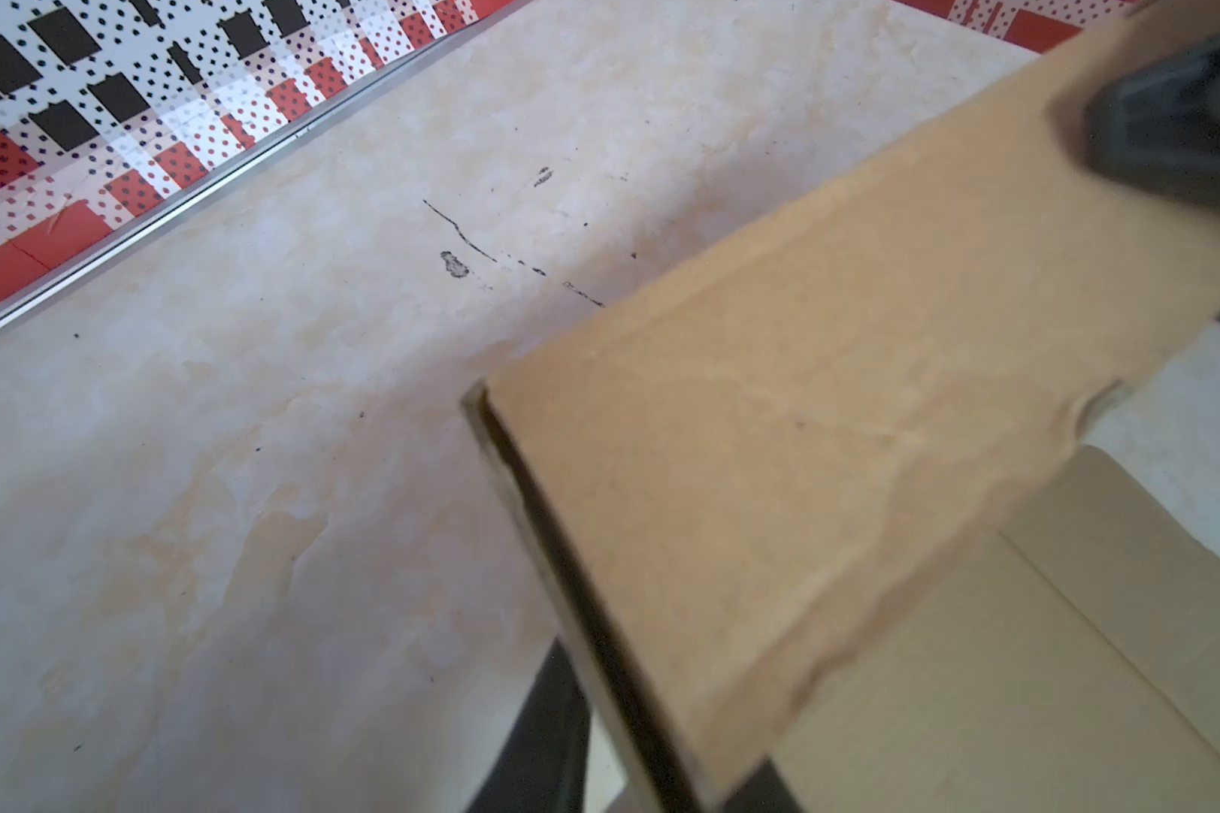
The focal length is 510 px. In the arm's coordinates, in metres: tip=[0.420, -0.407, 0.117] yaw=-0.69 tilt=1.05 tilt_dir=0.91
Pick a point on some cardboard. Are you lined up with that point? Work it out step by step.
Cardboard: pixel (763, 448)
Spot straight below the gripper: (638, 682)
Error right in the picture ≈ 0.019 m
Error up in the picture ≈ 0.016 m
Picture right, in the arm's axes = (cos(yaw), sin(yaw)) = (cos(-0.69), sin(-0.69)) = (0.771, -0.637)
Picture up, in the arm's axes = (-sin(yaw), cos(yaw)) = (0.637, 0.771)
Move = error right × picture right + error up × picture up = 0.019 × (0.771, -0.637) + 0.016 × (0.637, 0.771) = (0.025, 0.000) m
Goal = tip + move = (0.420, -0.407) + (0.025, 0.000) = (0.445, -0.407) m
Length of the move = √(0.025² + 0.000²) = 0.025 m
Lined up (within 0.02 m)? 0.025 ≥ 0.02, so no
